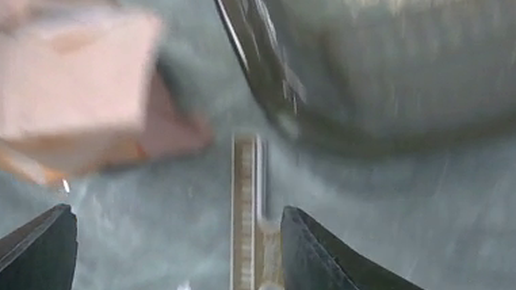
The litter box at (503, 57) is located 18 centimeters from the end effector's fingertips.
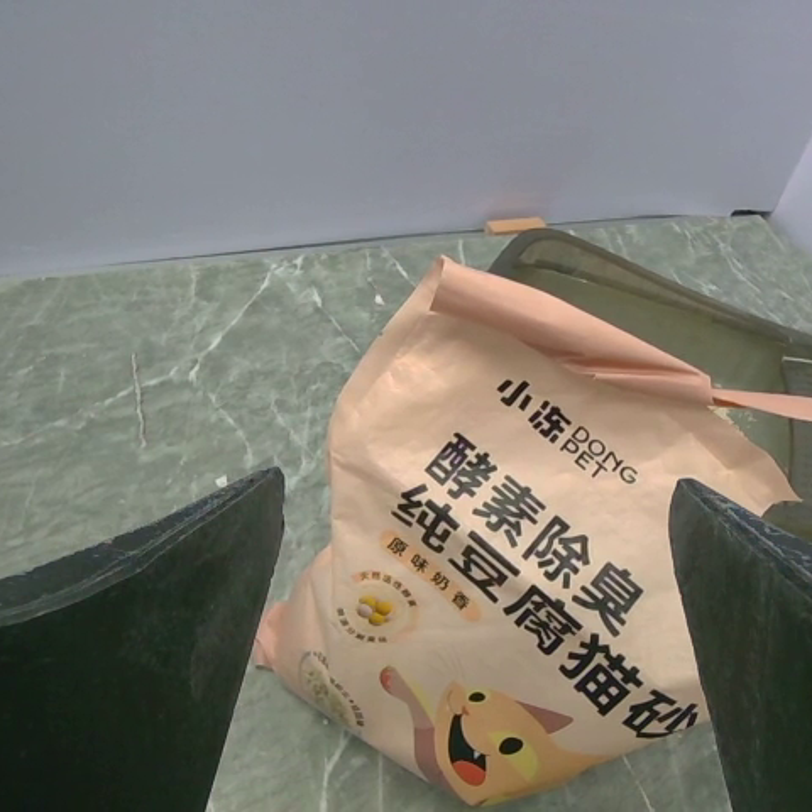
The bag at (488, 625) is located 15 centimeters from the end effector's fingertips.
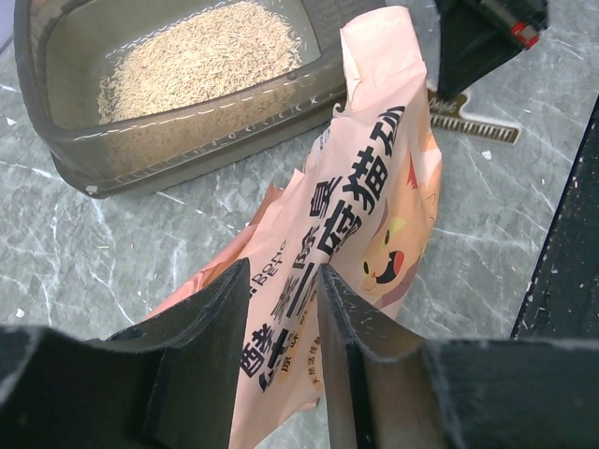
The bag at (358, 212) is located 5 centimeters from the end effector's fingertips.
